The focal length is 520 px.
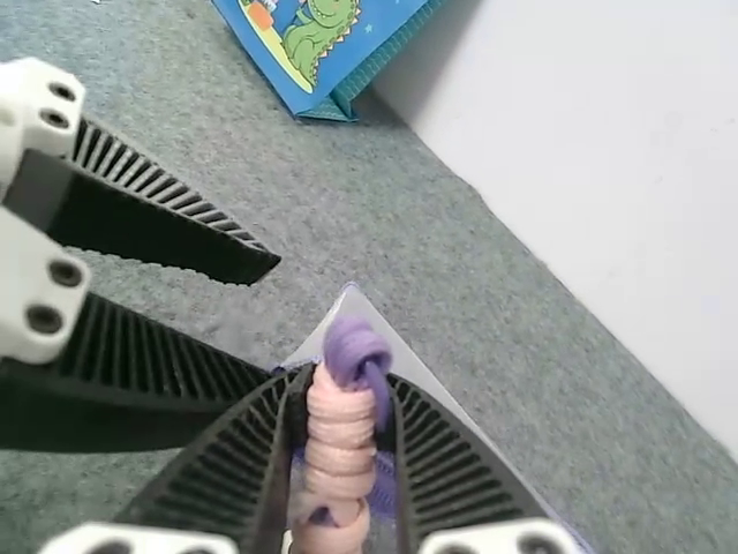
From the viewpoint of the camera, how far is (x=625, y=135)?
0.434m

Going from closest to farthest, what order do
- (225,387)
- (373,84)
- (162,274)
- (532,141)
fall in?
(225,387)
(162,274)
(532,141)
(373,84)

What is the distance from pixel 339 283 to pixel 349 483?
28.7cm

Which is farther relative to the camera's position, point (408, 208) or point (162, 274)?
point (408, 208)

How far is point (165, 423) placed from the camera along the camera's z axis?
0.097 metres

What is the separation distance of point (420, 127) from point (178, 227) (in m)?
0.487

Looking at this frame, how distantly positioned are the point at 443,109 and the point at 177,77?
26.4cm

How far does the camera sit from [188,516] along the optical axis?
0.249 ft

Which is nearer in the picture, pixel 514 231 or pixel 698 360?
pixel 698 360

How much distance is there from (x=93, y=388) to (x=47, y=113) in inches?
2.62

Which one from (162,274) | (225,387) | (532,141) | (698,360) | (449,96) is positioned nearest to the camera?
(225,387)

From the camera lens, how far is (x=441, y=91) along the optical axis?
551mm

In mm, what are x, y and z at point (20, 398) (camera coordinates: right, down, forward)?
(-56, 19, 80)

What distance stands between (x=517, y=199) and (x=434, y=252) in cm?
12.2

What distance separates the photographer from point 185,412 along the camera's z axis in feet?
0.322

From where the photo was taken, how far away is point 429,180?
0.529 meters

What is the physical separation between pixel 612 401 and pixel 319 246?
26.3 cm

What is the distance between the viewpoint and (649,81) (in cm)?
41.2

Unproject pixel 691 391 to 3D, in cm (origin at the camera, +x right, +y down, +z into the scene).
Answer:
(26.3, 9.7, 44.2)

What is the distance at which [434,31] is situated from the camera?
0.540 metres

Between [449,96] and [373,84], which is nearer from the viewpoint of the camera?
[449,96]

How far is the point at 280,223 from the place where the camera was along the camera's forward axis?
15.79 inches

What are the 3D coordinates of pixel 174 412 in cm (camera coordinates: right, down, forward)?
(-3.8, 2.5, 9.7)
